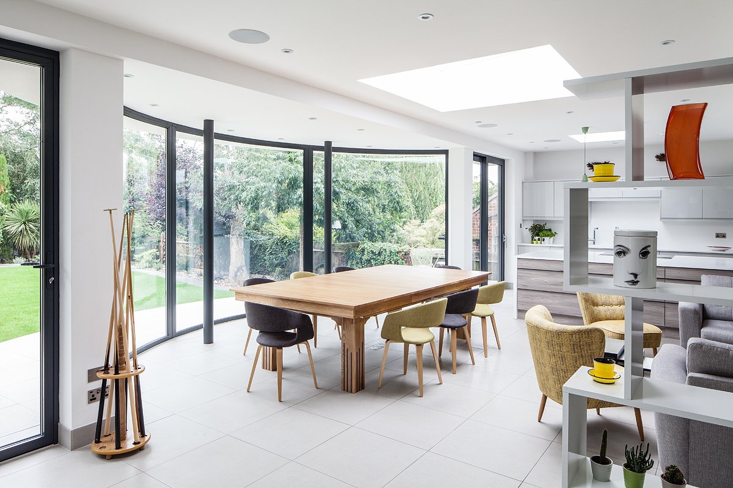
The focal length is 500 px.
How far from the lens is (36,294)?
3133mm

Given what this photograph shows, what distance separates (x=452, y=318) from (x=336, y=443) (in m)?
1.98

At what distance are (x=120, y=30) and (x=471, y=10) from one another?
2.32 metres

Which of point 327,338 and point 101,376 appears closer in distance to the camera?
point 101,376

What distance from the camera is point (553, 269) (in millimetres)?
6543

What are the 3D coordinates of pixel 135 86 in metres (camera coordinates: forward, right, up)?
(4.18, -1.92, 1.31)

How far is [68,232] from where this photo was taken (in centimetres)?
312

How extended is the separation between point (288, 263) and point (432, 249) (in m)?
2.75

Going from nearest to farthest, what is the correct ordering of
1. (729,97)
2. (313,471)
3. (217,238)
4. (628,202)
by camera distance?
(313,471), (729,97), (217,238), (628,202)

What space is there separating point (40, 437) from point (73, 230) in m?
1.31

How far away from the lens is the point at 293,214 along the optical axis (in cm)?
738

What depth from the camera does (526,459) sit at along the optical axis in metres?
2.94

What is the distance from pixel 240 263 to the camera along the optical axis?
6.78m

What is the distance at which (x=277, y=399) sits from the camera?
3.90 meters

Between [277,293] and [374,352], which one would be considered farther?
[374,352]

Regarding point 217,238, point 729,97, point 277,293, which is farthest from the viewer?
point 217,238

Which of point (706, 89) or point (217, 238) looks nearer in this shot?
point (706, 89)

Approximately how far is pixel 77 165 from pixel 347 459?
8.03 ft

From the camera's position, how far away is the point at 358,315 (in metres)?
3.79

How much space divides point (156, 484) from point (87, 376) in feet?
3.23

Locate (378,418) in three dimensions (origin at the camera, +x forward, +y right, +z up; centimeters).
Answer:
(356, 8, -124)

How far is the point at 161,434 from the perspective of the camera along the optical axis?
3.28 metres

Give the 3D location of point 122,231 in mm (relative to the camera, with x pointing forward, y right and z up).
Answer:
(3279, -1597, 82)
